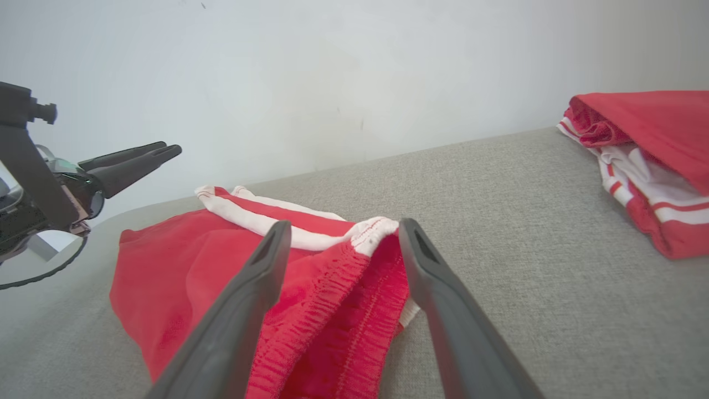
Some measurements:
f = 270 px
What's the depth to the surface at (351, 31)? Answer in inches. 16.1 inches.
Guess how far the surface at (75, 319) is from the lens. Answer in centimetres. 23.4 centimetres.
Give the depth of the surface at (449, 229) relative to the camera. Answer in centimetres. 20.5 centimetres.
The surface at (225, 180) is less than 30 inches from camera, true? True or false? True.
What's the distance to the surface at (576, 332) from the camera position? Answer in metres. 0.127 metres.
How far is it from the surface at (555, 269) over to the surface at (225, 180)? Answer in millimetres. 630 millimetres.
